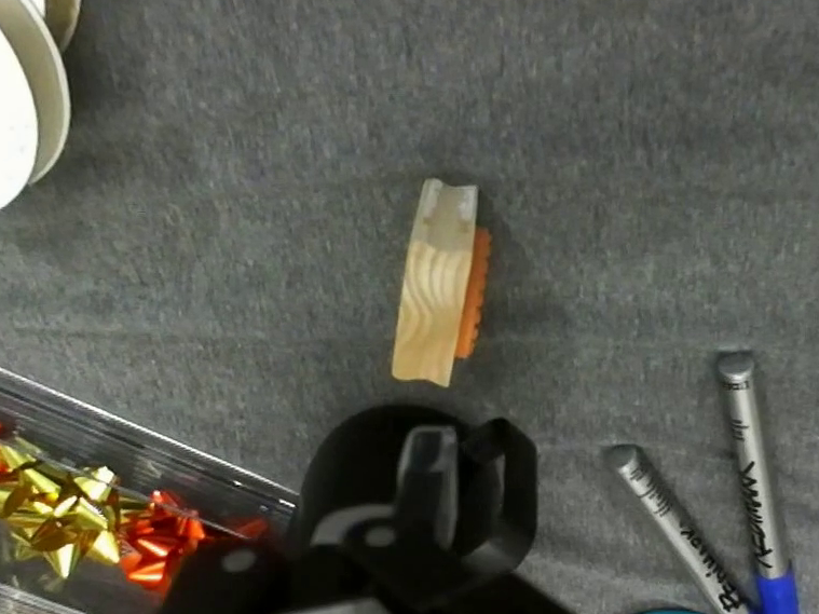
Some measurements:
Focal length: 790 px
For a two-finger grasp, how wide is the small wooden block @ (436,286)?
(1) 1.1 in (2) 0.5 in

1

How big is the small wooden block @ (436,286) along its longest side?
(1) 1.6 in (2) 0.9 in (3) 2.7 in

3

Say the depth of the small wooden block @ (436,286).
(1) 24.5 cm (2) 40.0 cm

1

